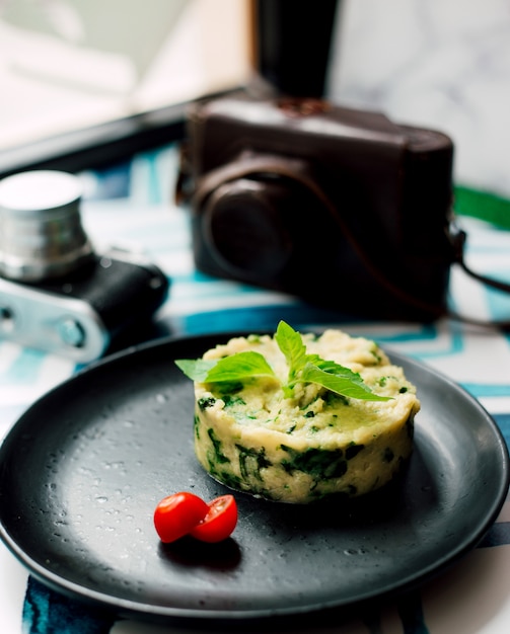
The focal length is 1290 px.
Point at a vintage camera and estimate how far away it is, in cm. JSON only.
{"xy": [321, 205], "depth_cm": 67.9}
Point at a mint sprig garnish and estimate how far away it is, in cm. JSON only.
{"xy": [295, 366], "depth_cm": 52.8}
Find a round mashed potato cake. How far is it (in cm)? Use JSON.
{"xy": [305, 424], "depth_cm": 51.6}
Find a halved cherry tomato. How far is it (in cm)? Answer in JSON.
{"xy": [178, 516], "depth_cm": 49.0}
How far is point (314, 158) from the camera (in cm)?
67.8
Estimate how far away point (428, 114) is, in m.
0.860
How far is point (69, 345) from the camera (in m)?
0.655
